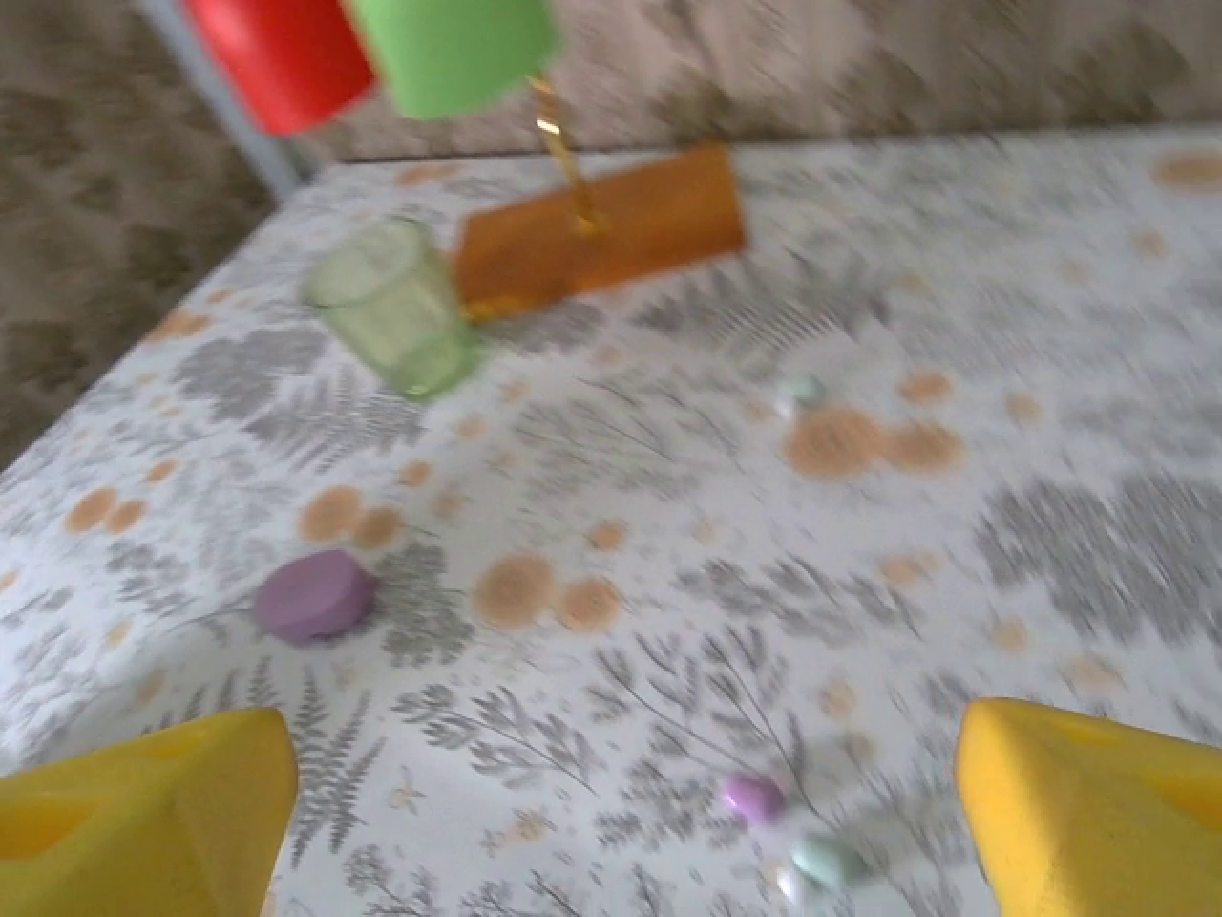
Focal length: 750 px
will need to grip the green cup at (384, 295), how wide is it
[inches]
2.9 in
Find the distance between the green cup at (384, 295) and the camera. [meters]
0.414 m
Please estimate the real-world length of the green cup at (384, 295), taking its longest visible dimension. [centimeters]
11.0 cm
